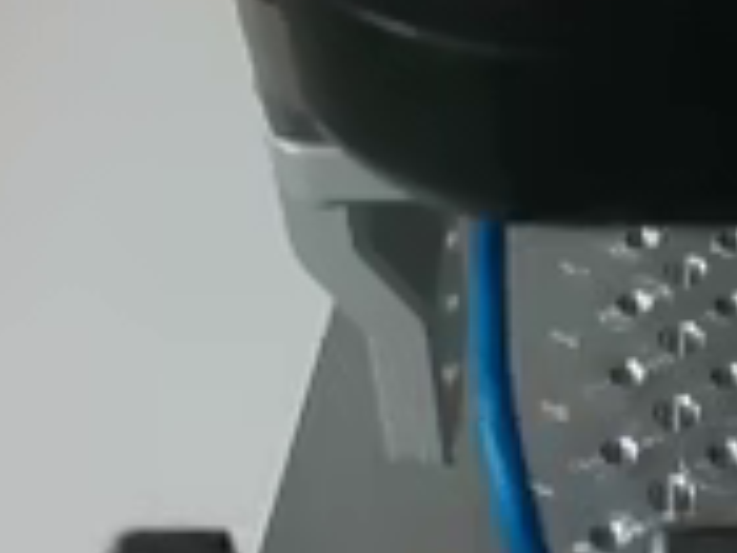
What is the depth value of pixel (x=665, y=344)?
31.1 cm
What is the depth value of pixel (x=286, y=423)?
34.1 cm
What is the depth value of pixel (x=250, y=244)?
38.7 cm
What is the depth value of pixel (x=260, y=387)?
35.1 cm
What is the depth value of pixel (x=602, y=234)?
33.8 cm
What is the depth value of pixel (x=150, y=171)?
41.6 cm
